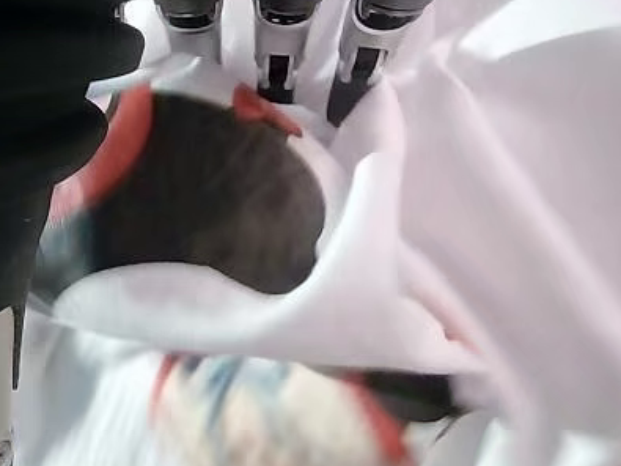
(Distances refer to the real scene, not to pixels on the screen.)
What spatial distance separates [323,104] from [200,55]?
0.059 metres

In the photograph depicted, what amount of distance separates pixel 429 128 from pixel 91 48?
14.2 cm

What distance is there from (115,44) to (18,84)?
0.047 ft

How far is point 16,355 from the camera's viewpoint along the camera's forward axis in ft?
0.254

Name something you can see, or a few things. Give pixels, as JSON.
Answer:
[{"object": "shirt", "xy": [529, 236]}]

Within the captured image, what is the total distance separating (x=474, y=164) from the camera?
6.97 inches

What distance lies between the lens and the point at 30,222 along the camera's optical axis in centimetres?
6.4

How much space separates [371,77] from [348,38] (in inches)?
0.68

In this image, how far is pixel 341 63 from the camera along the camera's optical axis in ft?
0.462

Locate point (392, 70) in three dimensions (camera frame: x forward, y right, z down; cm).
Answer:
(18.6, 2.8, -5.8)

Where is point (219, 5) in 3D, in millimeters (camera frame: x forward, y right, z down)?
(125, -23, -58)

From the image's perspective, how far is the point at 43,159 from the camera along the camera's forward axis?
58 millimetres

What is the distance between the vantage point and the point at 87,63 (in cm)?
5.7

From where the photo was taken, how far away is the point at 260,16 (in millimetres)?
125

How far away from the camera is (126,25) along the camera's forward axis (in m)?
0.062
